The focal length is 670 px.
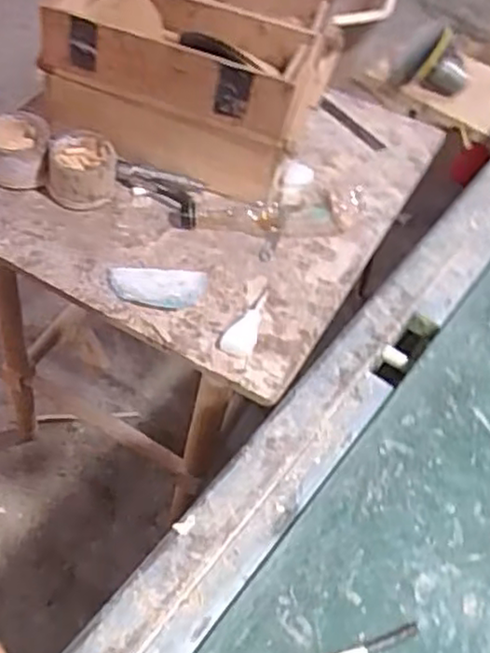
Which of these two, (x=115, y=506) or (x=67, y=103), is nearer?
(x=67, y=103)

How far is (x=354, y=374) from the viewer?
71.9cm

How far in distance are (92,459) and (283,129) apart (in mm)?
788

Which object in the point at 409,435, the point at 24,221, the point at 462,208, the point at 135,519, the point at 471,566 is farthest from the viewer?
the point at 135,519

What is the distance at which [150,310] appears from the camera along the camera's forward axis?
0.746m

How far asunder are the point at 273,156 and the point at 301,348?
0.238 metres

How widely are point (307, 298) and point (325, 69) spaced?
365 mm

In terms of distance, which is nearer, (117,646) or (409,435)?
(117,646)

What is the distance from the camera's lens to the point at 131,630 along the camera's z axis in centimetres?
51.9

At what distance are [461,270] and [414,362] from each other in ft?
0.528

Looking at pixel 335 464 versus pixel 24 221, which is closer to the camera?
pixel 335 464

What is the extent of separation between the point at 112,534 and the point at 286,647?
0.762 meters

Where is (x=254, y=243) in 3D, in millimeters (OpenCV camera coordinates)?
(8, -100, 848)

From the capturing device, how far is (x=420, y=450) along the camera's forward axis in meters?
0.672

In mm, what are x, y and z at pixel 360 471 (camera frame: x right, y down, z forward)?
(105, 137, 646)

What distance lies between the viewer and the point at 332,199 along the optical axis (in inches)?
35.19

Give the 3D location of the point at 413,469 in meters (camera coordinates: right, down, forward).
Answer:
(0.154, 0.137, 0.658)

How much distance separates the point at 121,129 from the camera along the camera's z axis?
0.855 meters

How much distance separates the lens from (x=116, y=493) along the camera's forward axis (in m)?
1.280

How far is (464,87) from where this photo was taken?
4.232ft

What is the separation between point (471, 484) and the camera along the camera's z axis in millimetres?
661

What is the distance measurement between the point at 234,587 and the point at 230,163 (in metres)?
0.505

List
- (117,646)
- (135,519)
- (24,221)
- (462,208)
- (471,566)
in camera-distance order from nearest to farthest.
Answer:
(117,646) → (471,566) → (24,221) → (462,208) → (135,519)
